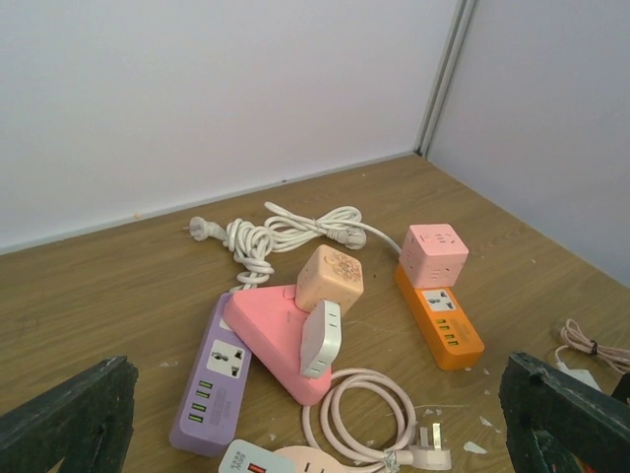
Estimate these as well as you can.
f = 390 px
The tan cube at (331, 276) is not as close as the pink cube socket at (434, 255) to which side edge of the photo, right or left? right
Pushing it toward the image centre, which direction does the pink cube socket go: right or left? left
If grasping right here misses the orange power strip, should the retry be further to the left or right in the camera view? right
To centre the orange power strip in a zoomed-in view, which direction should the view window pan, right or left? right
